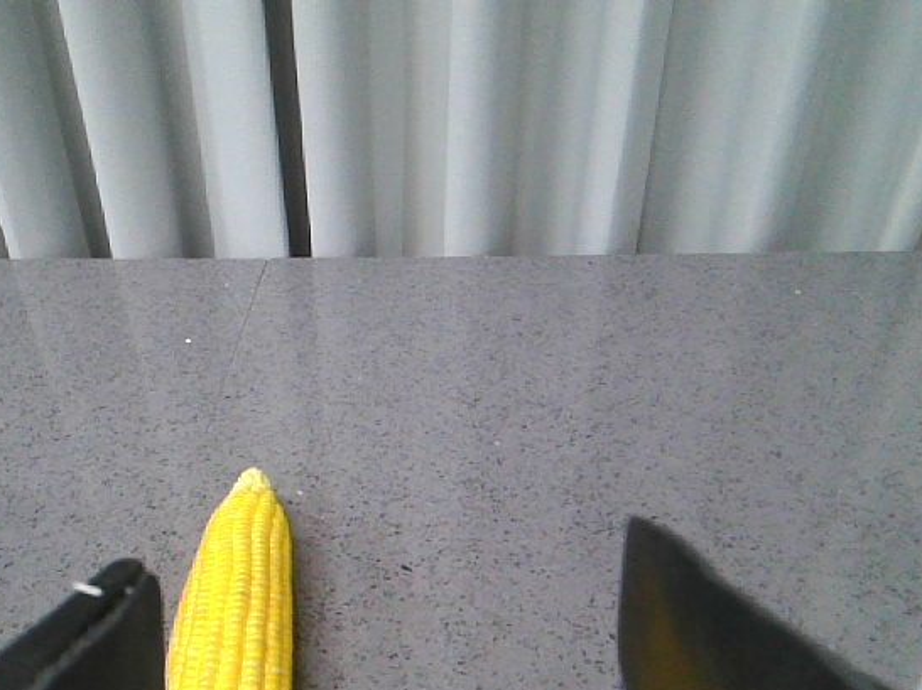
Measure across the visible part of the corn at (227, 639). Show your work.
Real size ≈ 4.6 cm
Endpoints: (173, 638), (291, 642)
Apparent size = √((291 - 173)² + (642 - 638)²) = 118 px
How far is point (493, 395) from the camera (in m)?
0.532
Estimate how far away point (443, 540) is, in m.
0.426
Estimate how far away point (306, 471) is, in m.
0.475
